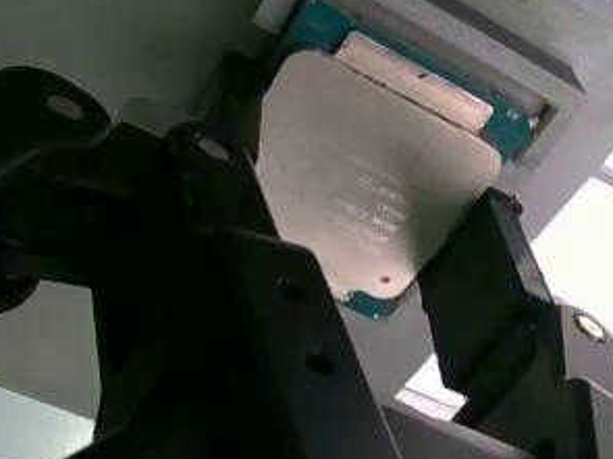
- From the camera's point of view, is the point at (499, 289) more than 17 cm away? Answer yes or no.
- No
- What's the camera's distance to the point at (144, 148)?
- About 11.9 cm
- Can you tell how far the point at (335, 136) is from the camera?
- About 14.2 cm
